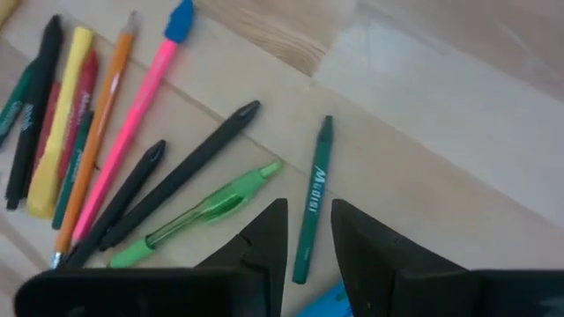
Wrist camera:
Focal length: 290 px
Compared with the spot at pixel x=545, y=84, is the spot at pixel x=196, y=18 farther from the camera?
yep
Compared with the spot at pixel x=353, y=145, is the spot at pixel x=75, y=248 farther from the camera?
yep
Compared with the spot at pixel x=332, y=48, is the spot at pixel x=7, y=250 farther from the camera?
yep
Give me the depth of the spot at pixel x=315, y=300. [cm] Roughly is fine.
15 cm
What is the true 3D distance from the spot at pixel x=332, y=48 to the spot at pixel x=545, y=84? [cm] Roughly is fine.
9 cm
